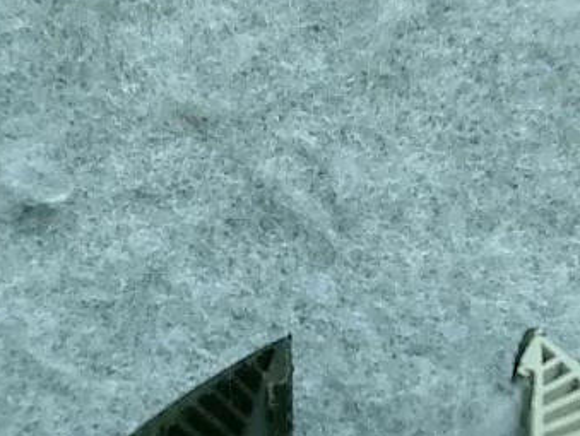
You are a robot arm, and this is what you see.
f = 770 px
What's the depth to the surface at column 478, row 96? Round it.
=> 0.14 m.
What's the depth to the surface at column 519, row 185? Round it.
=> 0.14 m.
What's the depth to the surface at column 77, row 64? Round it.
=> 0.15 m.
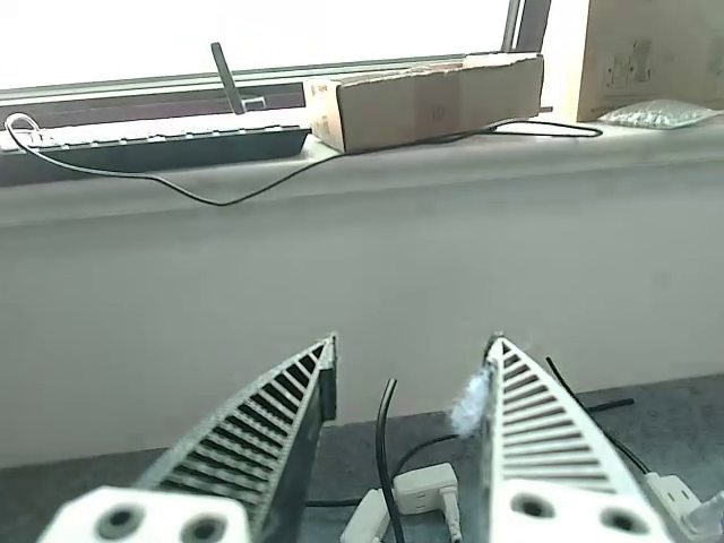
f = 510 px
What's the depth to the surface at column 258, row 496? Round it.
=> 0.08 m.
What's the depth to the surface at column 327, row 376? Round it.
=> 0.12 m.
What's the depth to the surface at column 645, row 468? Round it.
=> 0.44 m.
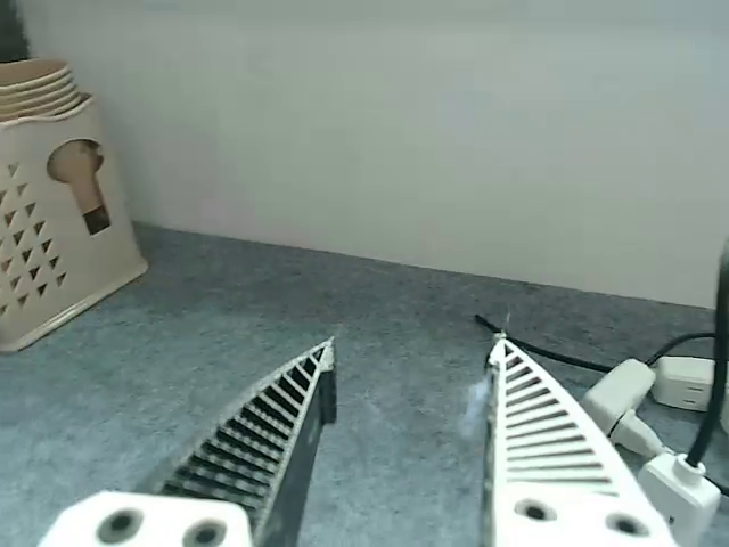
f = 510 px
What's the depth to the surface at column 384, row 199? Round it.
=> 0.46 m.
What's the depth to the surface at column 590, row 357? Round it.
=> 0.37 m.
What's the depth to the surface at column 668, row 501? Round it.
=> 0.23 m.
